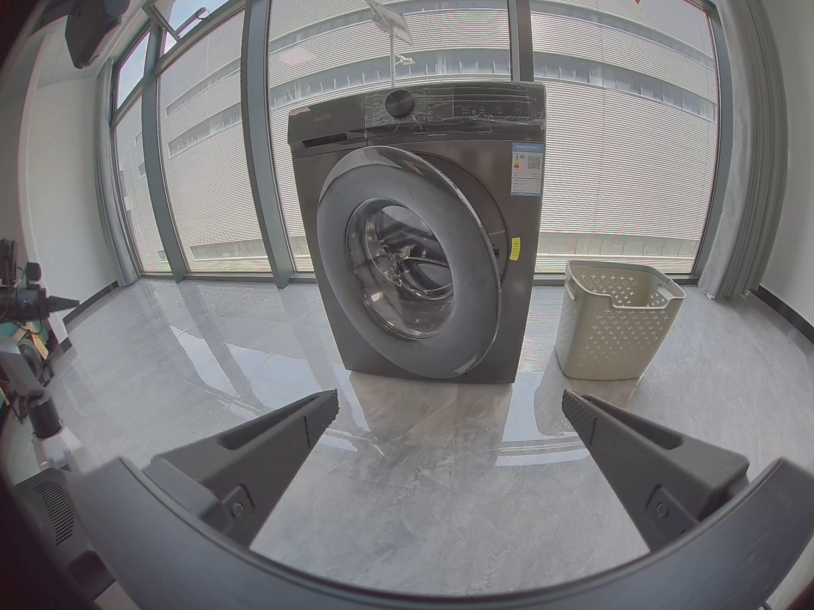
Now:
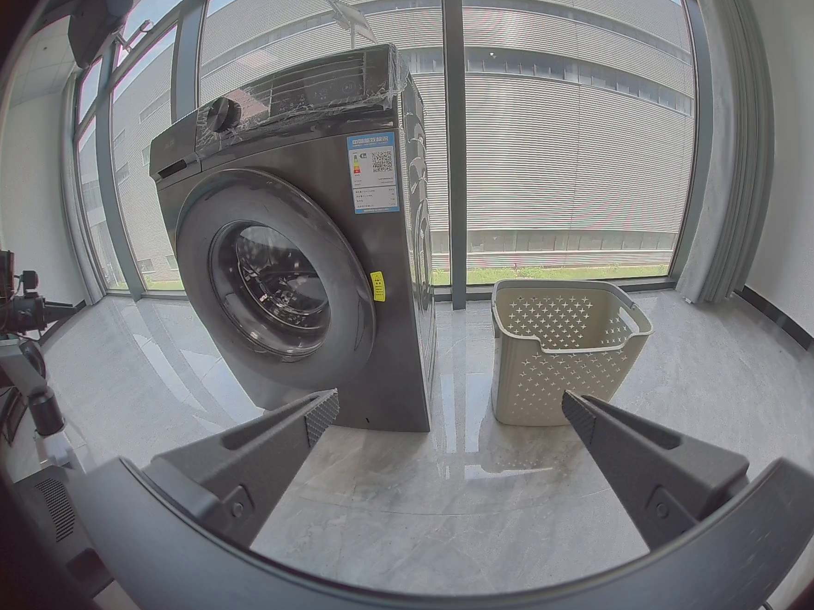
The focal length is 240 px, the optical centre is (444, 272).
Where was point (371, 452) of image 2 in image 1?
[465, 402]
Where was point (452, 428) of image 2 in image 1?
[529, 382]
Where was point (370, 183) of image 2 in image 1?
[524, 175]
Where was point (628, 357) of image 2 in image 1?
[668, 317]
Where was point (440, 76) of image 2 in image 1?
hidden
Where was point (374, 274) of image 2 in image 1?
[514, 239]
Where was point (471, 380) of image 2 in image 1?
[537, 346]
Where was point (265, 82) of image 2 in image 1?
[445, 88]
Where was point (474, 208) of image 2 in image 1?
hidden
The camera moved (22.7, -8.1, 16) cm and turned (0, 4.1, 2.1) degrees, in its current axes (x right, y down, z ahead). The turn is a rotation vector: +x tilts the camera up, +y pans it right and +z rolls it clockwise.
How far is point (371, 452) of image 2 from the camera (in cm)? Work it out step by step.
Same point in image 1: (465, 402)
Lens distortion: too large to triangulate
Depth ≈ 53.6 cm
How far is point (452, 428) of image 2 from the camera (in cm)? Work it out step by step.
Same point in image 1: (529, 382)
Lens distortion: too large to triangulate
Depth ≈ 60.8 cm
